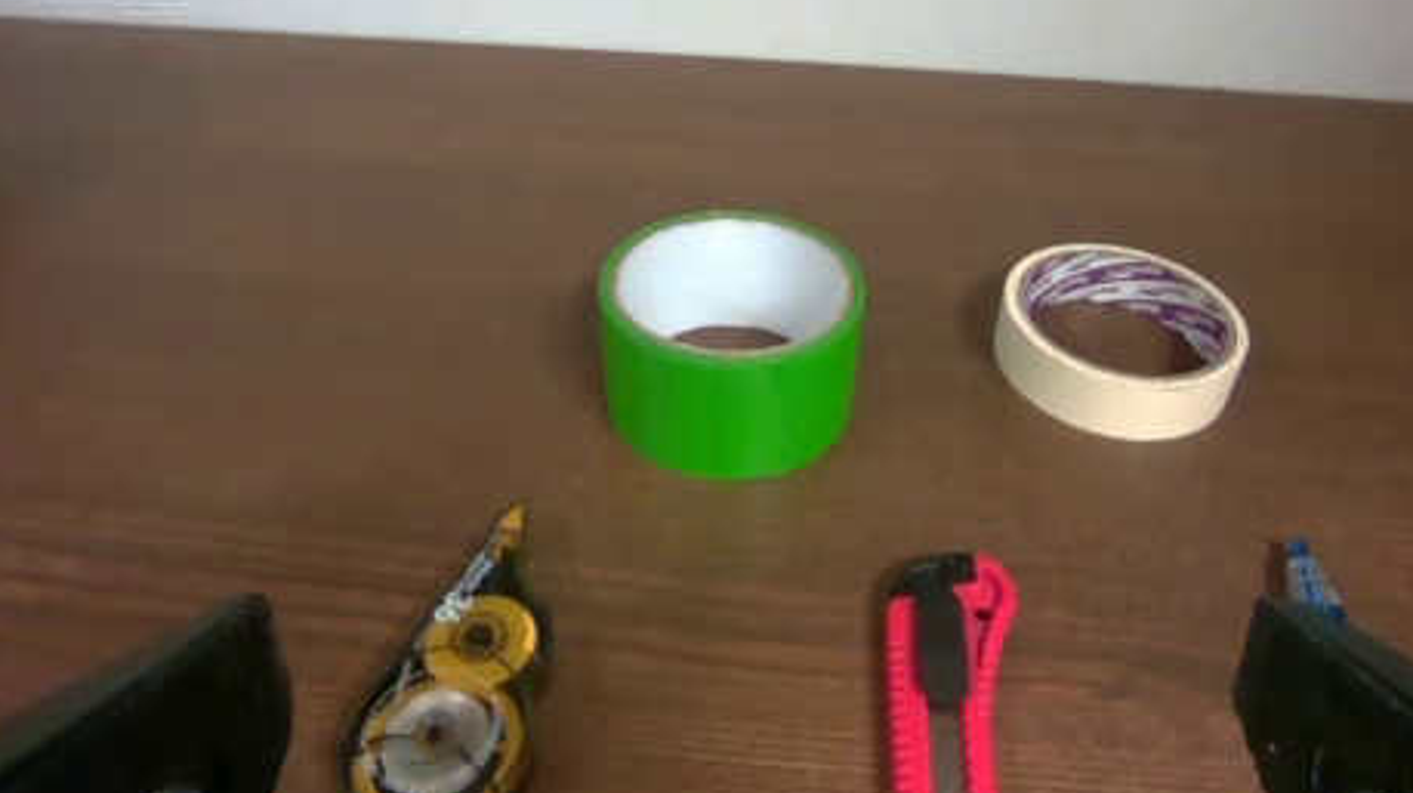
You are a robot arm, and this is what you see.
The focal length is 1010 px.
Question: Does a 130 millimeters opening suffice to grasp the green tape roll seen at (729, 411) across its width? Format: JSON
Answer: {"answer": true}

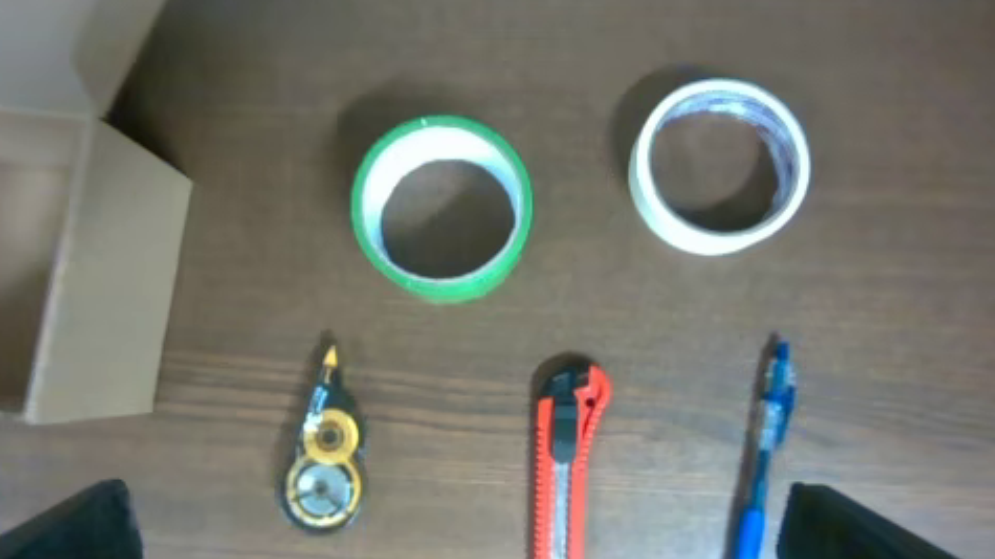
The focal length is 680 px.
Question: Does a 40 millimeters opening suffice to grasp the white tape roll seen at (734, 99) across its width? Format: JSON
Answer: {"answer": false}

